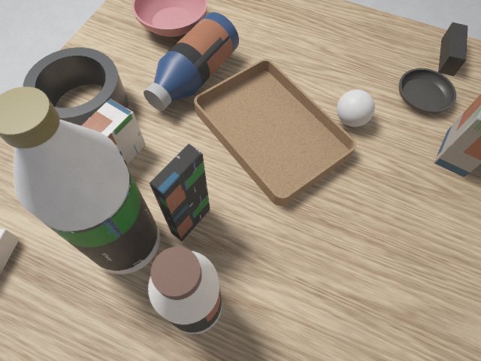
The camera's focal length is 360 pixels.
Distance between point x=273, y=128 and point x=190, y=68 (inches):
4.6
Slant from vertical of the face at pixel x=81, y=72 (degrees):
0
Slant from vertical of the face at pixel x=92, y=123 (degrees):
90
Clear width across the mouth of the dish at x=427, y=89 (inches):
2.5
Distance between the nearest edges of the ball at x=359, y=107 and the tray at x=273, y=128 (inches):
0.4
